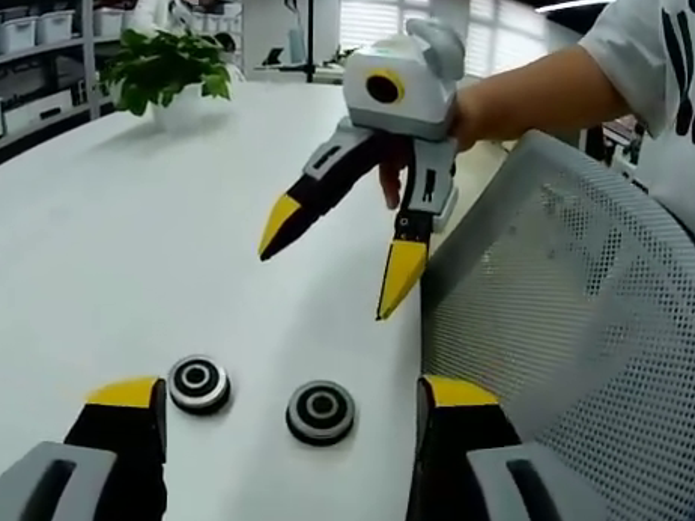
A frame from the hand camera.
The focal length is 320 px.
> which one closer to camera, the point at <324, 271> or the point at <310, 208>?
The point at <310, 208>, I think.
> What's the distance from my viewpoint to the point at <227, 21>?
It's about 3026 mm away.
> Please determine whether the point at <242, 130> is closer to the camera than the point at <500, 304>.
no
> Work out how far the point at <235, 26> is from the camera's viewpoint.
That's 3228 mm.
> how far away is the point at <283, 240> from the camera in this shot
That's 222 mm.
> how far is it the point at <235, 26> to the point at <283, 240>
Approximately 4544 mm.
